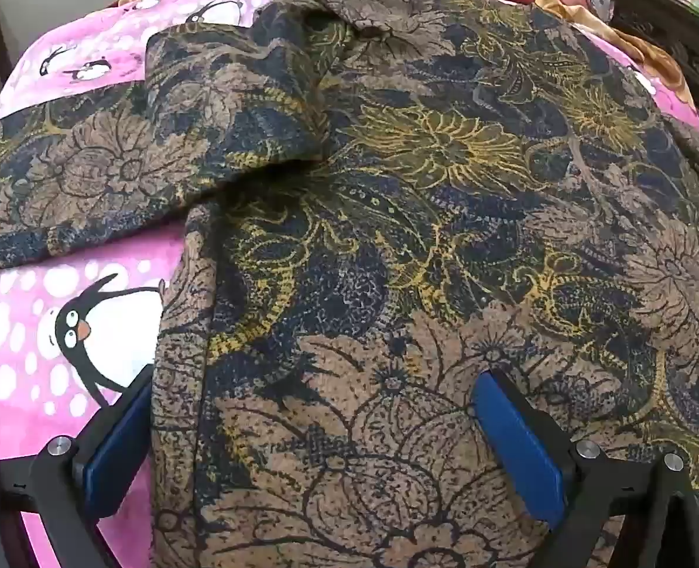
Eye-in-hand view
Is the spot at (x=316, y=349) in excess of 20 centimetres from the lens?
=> No.
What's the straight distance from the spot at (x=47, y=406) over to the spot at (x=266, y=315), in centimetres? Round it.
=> 9 centimetres.
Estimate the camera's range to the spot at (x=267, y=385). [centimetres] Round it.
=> 10 centimetres.
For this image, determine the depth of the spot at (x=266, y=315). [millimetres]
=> 120 millimetres.
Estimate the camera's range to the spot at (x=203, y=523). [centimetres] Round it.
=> 8 centimetres.
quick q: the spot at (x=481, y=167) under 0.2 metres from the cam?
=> Yes.
